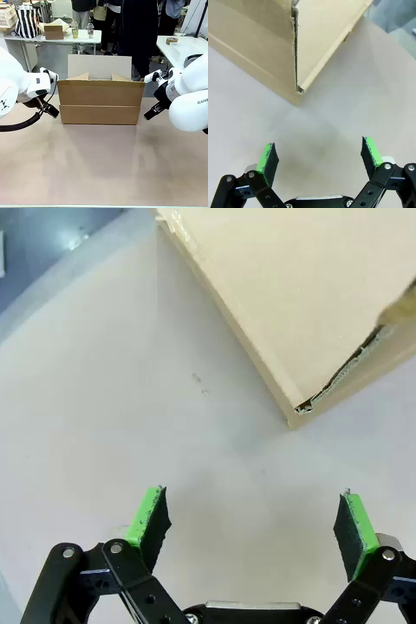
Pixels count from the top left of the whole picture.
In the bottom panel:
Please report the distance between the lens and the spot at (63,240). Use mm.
1282 mm.
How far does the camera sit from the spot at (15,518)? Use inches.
11.2 in.
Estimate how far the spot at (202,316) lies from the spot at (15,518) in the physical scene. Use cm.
28.5 cm.
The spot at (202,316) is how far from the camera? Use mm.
261 mm.
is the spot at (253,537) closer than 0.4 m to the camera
Yes.
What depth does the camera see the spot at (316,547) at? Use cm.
21.9 cm.
